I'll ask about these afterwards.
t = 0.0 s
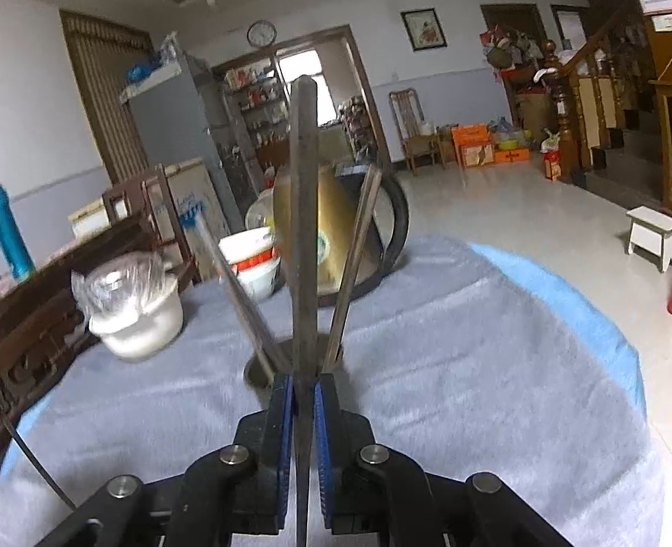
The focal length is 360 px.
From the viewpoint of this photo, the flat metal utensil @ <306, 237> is 9.1 cm away.
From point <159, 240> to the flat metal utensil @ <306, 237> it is 172.4 cm.
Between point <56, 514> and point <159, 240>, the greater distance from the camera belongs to point <159, 240>.
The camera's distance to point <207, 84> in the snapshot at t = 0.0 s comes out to 284.9 cm.
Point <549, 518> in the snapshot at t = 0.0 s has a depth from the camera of 17.8 cm.
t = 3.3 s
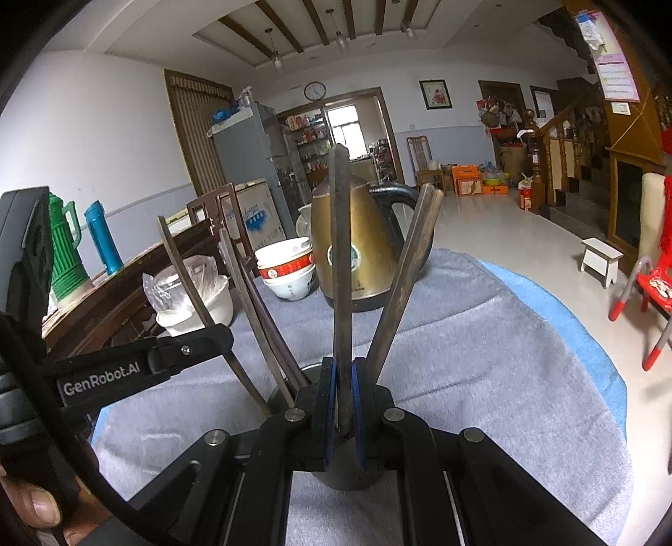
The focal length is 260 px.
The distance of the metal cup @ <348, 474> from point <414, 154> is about 454.1 cm.
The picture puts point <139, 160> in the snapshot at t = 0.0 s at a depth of 263.9 cm.
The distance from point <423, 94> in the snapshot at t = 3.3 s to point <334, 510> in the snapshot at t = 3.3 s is 490.9 cm.
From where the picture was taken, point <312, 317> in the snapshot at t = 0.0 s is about 10.2 cm away.
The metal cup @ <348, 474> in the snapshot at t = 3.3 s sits 16.3 cm from the camera.
